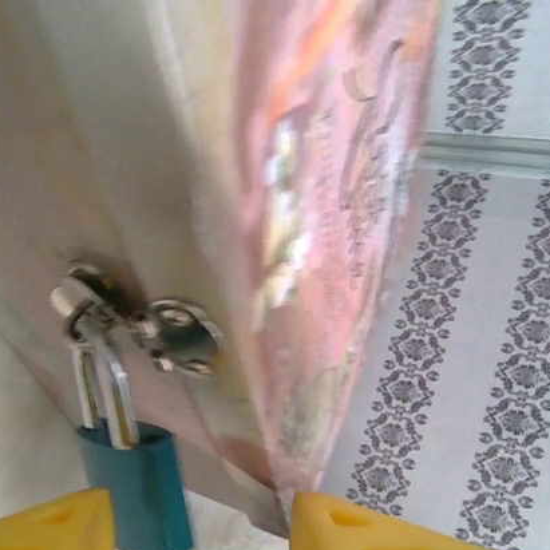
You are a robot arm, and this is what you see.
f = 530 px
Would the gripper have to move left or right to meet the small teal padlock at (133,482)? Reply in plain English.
left
